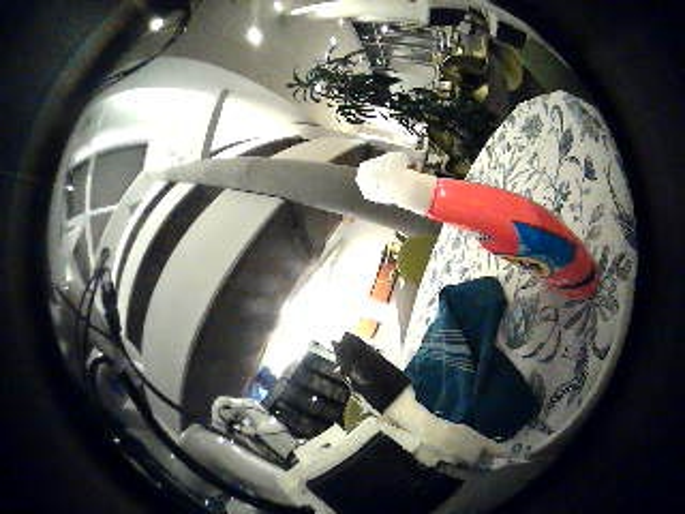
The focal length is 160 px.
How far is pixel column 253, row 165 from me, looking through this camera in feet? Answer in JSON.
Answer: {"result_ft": 6.7}
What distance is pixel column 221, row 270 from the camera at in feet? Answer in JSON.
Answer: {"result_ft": 5.3}
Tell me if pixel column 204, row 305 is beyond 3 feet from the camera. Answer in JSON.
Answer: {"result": true}
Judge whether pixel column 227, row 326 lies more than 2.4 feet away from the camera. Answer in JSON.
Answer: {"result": true}
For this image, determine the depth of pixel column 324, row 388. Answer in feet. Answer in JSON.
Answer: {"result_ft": 10.3}
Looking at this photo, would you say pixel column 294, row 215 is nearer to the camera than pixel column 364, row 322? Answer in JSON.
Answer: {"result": true}
